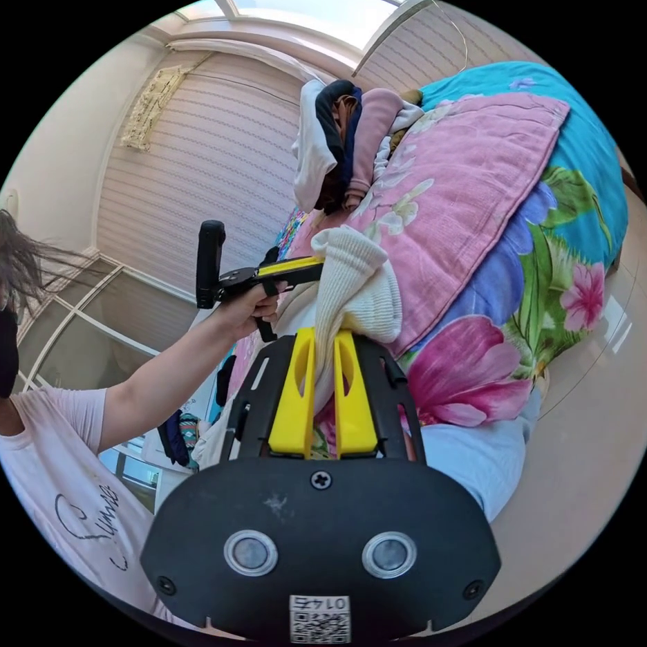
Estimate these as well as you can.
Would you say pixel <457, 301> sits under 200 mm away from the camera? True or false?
true
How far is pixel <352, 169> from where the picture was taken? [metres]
I'd estimate 0.345 m.
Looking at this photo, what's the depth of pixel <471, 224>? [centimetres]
I'd say 12.8 cm.
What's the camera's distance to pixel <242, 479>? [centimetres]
Looks like 4.1 cm.
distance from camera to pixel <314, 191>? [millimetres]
410 mm, roughly.
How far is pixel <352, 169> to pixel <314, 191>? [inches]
4.3 in or so.
